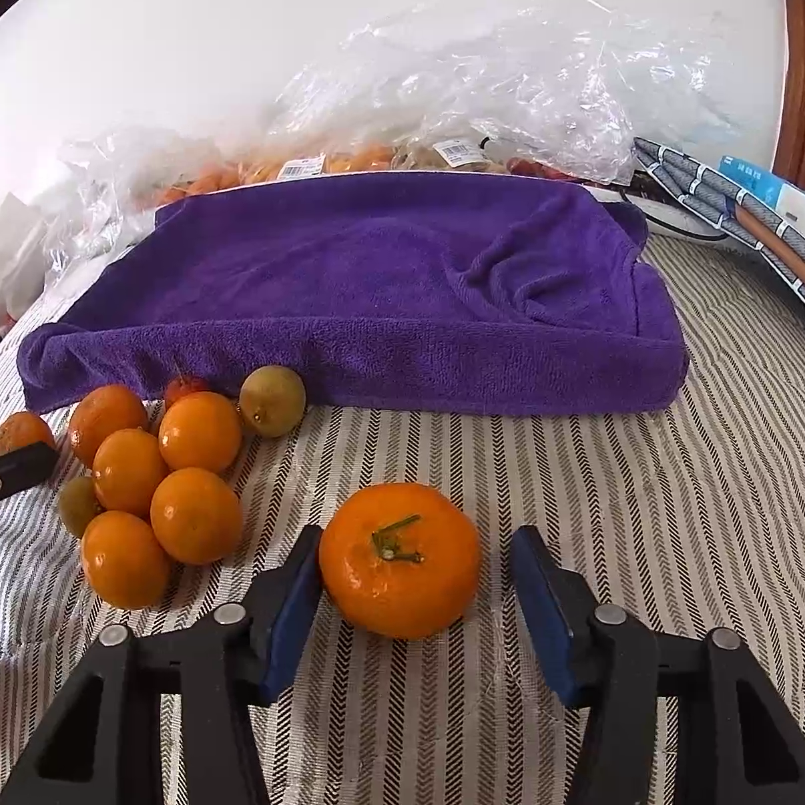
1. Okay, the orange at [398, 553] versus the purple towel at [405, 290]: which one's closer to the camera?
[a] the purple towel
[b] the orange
b
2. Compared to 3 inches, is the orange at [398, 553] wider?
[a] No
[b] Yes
a
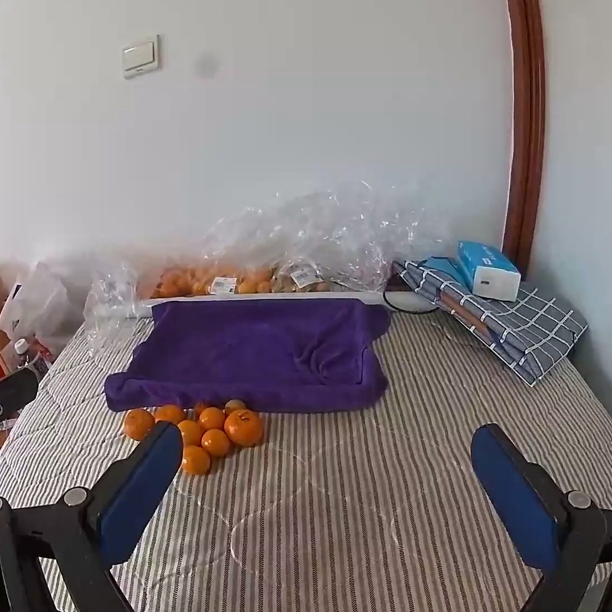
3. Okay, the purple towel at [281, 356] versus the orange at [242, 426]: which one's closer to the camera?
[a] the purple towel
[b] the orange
b
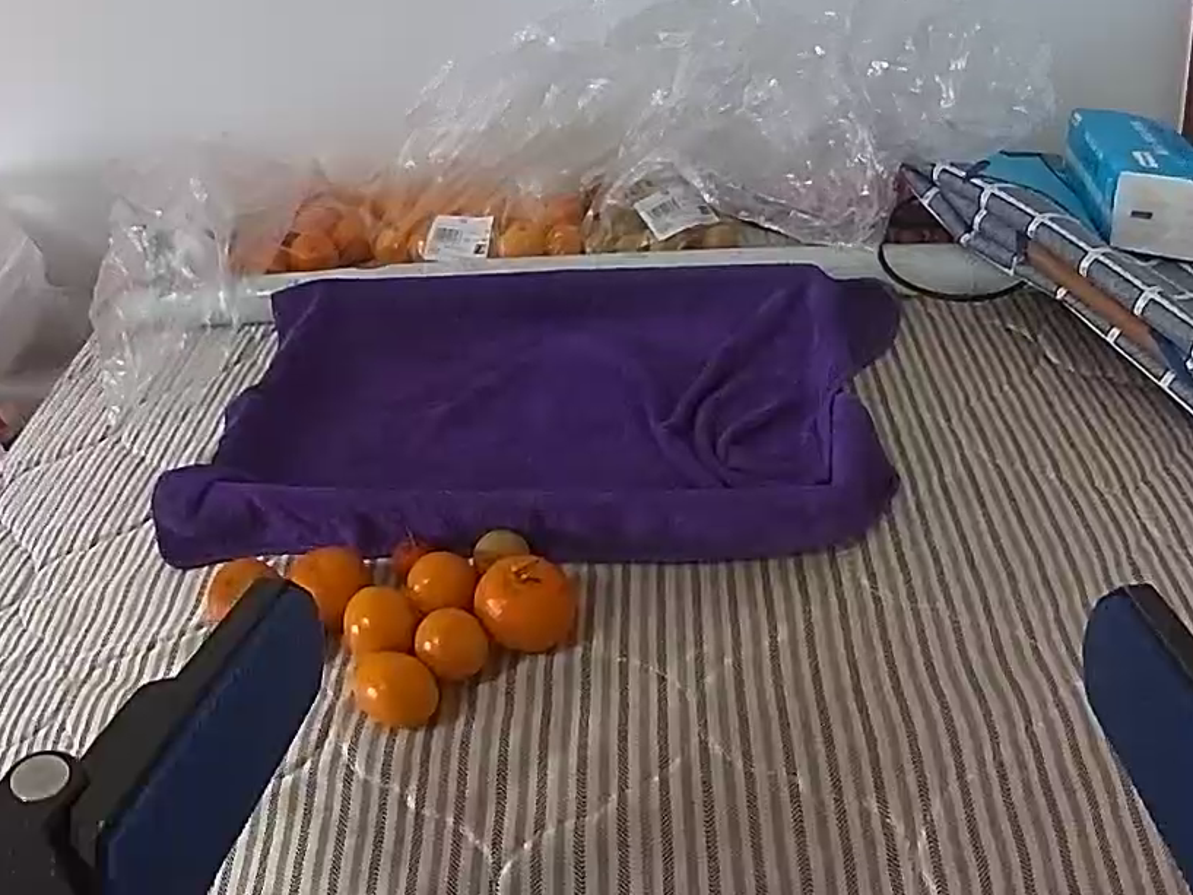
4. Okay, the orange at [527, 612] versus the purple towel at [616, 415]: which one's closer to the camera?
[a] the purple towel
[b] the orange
b
